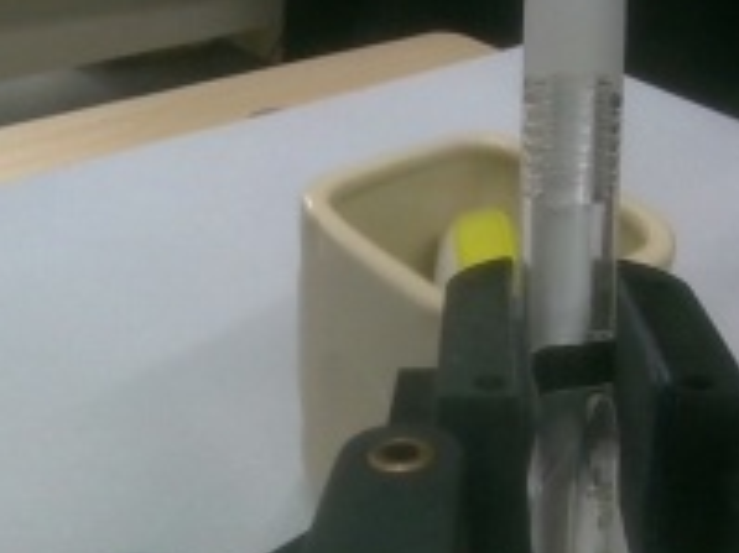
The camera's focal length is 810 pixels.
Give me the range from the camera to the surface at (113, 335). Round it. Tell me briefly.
About 33 cm from the camera.
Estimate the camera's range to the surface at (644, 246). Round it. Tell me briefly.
Its depth is about 21 cm.
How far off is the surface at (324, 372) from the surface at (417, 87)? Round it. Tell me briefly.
About 37 cm apart.
